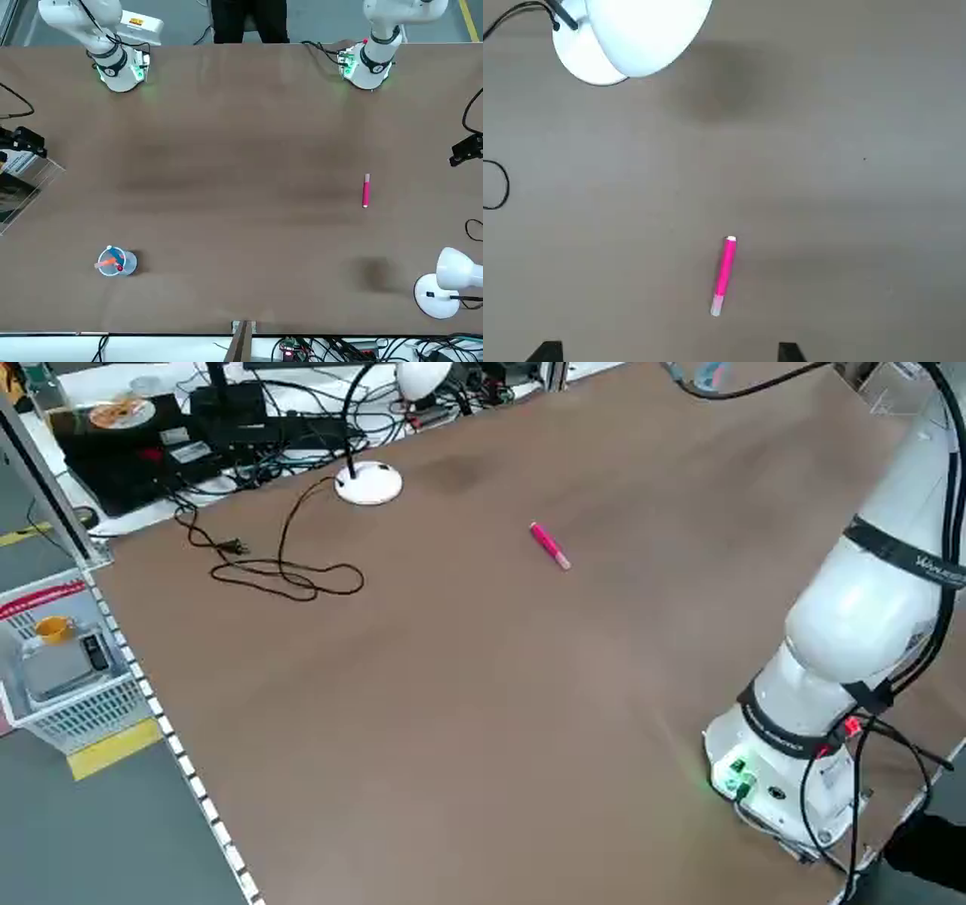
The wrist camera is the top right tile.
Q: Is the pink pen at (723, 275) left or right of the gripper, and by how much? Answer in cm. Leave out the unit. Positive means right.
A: 5.0
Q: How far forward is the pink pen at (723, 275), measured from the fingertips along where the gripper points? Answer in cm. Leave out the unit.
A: 41.9
